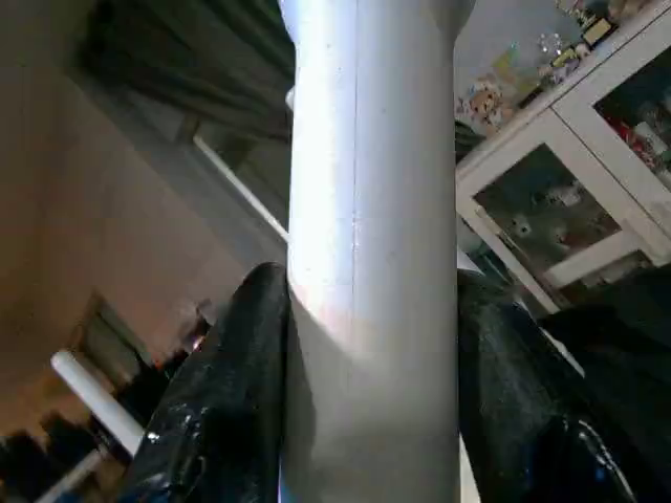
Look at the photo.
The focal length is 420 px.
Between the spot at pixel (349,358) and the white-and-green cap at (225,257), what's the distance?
no white-and-green cap visible

How far is the thick white leg at (367,241) from where the picture was taken?
3.3in

